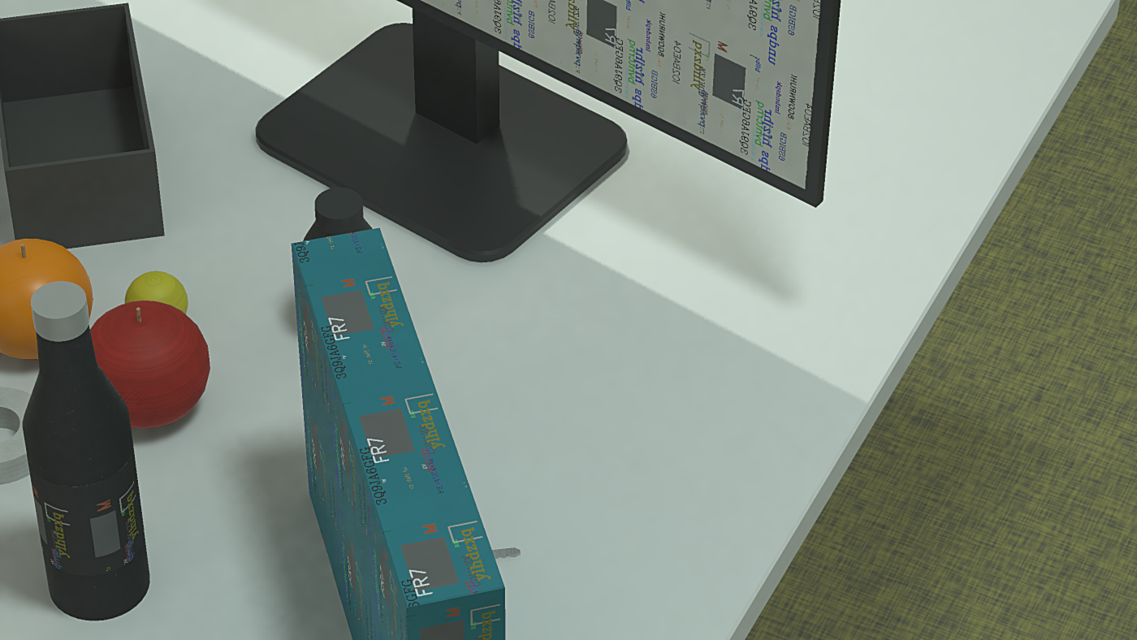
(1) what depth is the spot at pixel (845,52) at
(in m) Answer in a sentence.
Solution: In camera coordinates, the spot at pixel (845,52) has a depth of 2.19 m.
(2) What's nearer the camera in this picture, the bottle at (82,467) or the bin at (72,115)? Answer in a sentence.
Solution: Of the bottle at (82,467) and the bin at (72,115), nearest the camera position is the bottle.
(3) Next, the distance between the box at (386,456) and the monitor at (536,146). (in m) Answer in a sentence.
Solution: Measured point to point, the box at (386,456) and the monitor at (536,146) are 0.53 m apart.
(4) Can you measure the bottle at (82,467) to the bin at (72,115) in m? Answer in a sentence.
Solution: The bottle at (82,467) and the bin at (72,115) are 0.48 m apart.
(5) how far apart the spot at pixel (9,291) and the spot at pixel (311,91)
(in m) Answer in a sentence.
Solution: The spot at pixel (9,291) and the spot at pixel (311,91) are 0.32 m apart.
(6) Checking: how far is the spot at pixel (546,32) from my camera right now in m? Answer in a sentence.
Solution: The camera's distance to the spot at pixel (546,32) comes out to 1.97 m.
